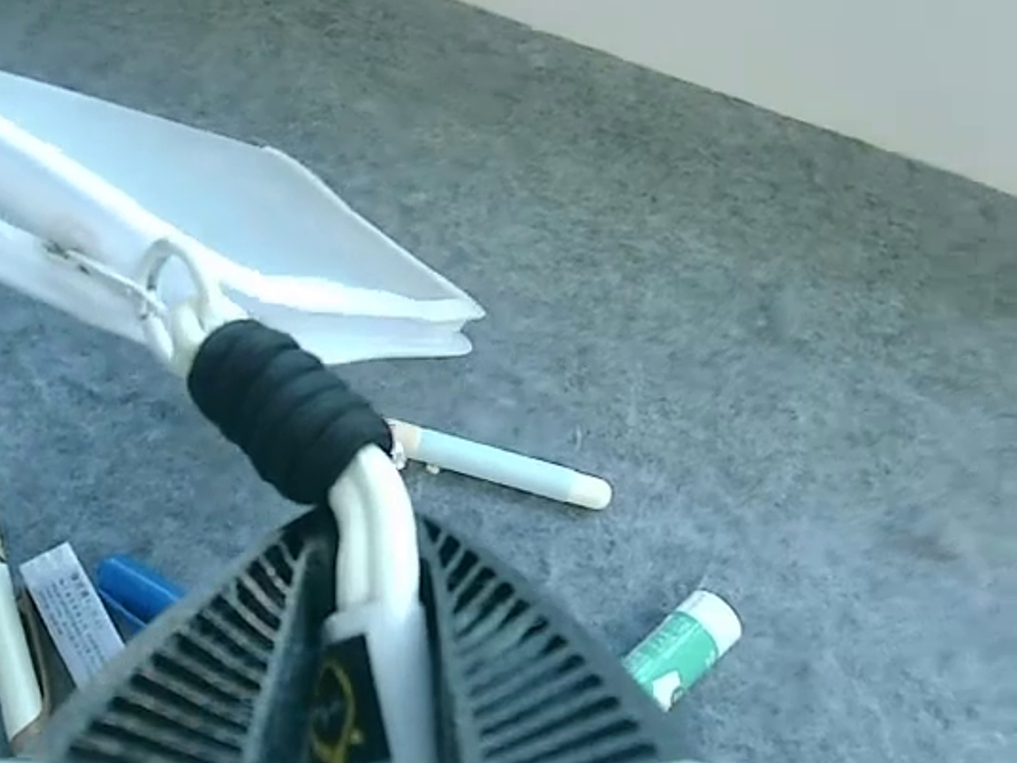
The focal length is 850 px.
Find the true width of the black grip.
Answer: 1.7 cm
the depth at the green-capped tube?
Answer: 26.6 cm
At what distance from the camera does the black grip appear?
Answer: 12.2 cm
